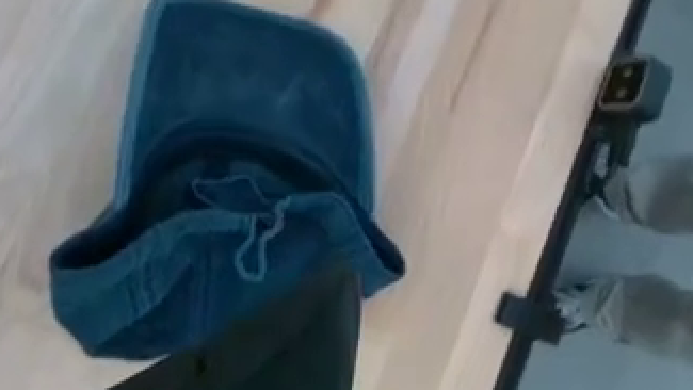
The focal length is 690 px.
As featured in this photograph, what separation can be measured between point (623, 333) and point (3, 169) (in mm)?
1182

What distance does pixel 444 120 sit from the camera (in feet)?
1.62

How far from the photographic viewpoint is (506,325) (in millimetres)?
510

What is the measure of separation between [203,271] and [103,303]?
0.05m

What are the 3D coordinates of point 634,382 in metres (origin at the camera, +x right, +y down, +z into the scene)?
(0.695, 0.458, 1.599)

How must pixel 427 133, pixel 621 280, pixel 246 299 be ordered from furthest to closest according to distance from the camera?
pixel 621 280 → pixel 427 133 → pixel 246 299

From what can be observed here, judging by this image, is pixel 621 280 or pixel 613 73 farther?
pixel 621 280

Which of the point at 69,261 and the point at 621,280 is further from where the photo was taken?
the point at 621,280

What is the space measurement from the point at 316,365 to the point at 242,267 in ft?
1.02

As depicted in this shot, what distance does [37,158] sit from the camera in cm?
42.3

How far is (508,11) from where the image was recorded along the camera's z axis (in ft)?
1.66

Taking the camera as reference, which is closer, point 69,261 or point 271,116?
point 69,261

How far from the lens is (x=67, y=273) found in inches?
13.79

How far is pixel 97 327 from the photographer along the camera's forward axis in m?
0.38

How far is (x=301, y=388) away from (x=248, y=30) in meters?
0.38

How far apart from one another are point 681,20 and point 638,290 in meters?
0.72

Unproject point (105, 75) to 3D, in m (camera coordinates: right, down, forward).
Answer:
(-0.138, -0.070, 0.431)

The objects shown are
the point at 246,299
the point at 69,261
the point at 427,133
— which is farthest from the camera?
the point at 427,133

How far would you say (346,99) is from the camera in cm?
44.5

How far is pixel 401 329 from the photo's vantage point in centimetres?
49.0

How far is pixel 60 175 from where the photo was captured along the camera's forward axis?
1.398 ft

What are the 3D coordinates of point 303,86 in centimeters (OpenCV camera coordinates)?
(-2.5, -6.9, 44.7)

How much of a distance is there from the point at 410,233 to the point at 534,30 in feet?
0.60
